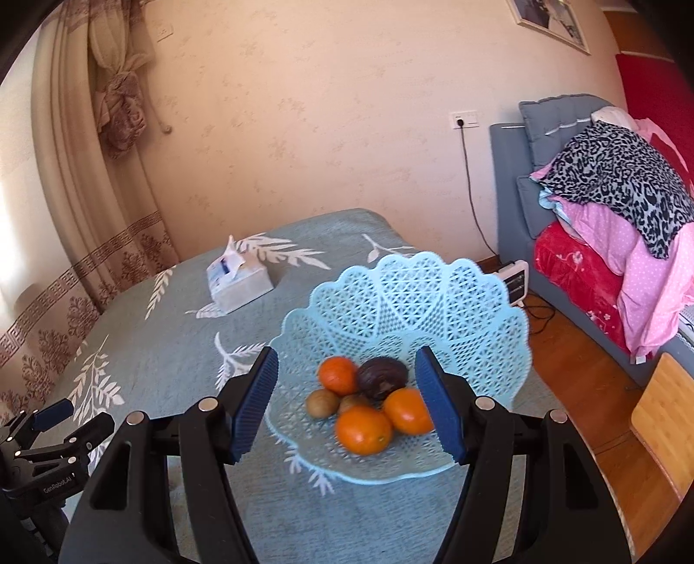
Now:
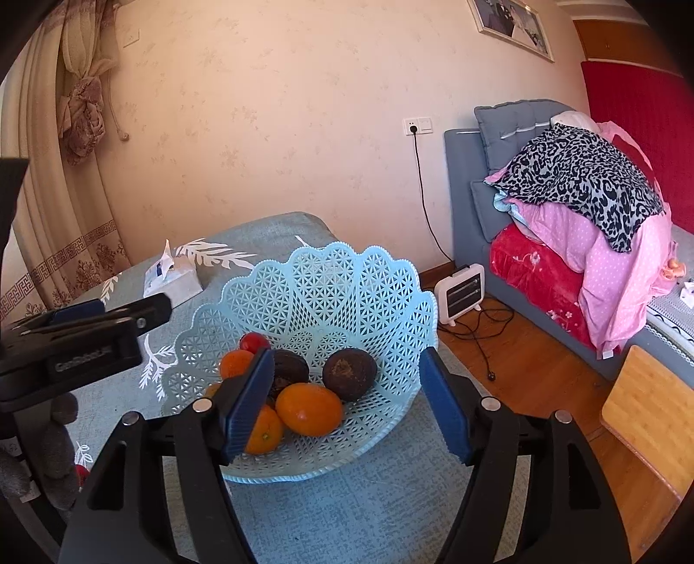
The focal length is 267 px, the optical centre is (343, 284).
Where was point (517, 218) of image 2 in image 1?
[561, 216]
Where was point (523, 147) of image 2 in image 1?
[567, 144]
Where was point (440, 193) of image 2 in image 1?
[486, 187]
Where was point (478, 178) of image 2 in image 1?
[524, 173]
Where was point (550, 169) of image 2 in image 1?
[593, 168]
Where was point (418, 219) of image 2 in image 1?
[464, 212]
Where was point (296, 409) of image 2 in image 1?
[404, 411]
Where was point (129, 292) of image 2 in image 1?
[186, 287]
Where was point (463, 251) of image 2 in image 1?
[508, 246]
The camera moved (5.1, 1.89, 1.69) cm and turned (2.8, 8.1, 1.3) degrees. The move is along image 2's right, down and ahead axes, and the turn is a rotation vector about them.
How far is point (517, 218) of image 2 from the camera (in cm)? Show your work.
In image 1: (561, 216)
Lens distortion: too large to triangulate
Depth ≈ 103.8 cm
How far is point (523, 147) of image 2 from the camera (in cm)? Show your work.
In image 1: (567, 144)
Lens distortion: too large to triangulate
Depth ≈ 106.7 cm
